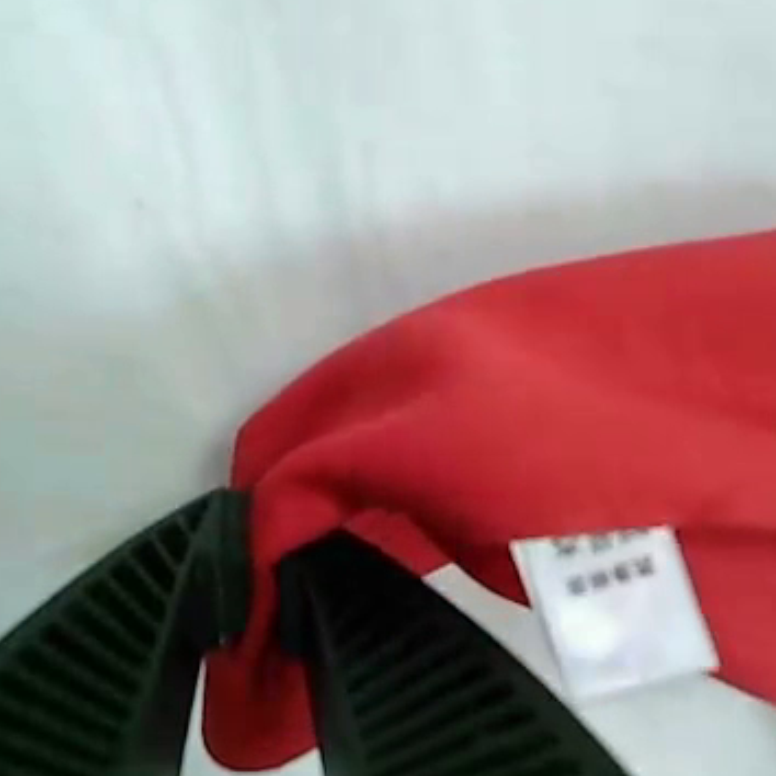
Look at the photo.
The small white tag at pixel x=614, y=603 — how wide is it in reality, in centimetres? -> about 2.0 cm
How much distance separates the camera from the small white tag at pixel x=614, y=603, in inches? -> about 5.0 in
